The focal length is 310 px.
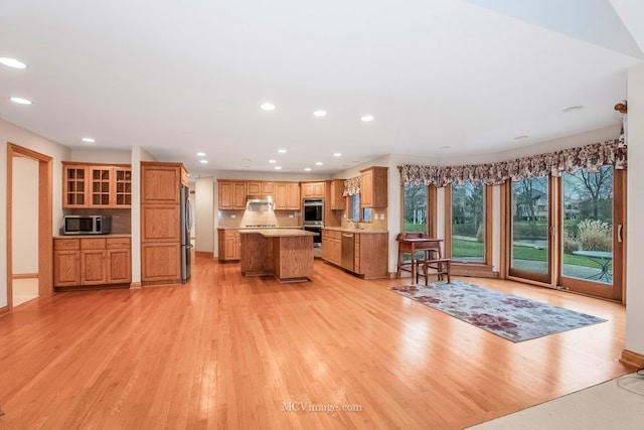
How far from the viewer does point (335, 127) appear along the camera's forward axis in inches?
169

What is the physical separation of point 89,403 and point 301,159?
18.0ft

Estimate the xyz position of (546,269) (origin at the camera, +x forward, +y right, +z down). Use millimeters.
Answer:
(5395, 3977, 961)

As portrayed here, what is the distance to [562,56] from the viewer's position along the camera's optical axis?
2367 millimetres

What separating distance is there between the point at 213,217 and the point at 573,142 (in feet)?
27.2

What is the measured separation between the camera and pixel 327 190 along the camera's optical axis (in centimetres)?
854

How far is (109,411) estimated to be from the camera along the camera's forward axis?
196 cm

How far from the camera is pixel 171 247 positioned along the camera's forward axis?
18.2ft

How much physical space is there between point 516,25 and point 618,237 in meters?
4.12

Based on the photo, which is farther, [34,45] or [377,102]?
[377,102]

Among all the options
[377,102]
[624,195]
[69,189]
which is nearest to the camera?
[377,102]

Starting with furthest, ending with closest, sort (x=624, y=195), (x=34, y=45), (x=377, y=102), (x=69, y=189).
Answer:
(x=69, y=189), (x=624, y=195), (x=377, y=102), (x=34, y=45)

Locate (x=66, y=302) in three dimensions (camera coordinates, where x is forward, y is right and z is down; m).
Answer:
(4.45, -3.72, 1.28)

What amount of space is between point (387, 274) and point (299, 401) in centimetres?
440

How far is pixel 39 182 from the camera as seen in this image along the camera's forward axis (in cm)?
489

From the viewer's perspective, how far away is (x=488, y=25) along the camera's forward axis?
1.96 metres

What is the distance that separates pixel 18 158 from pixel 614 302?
10.00 meters

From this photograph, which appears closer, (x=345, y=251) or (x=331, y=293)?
(x=331, y=293)

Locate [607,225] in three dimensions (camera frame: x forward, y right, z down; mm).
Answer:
(4594, 4296, 152)

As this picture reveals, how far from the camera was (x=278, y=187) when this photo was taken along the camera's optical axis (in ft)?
28.4

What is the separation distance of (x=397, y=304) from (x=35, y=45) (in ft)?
14.8

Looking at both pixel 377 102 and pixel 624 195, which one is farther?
pixel 624 195

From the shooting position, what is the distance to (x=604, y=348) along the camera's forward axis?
288 centimetres
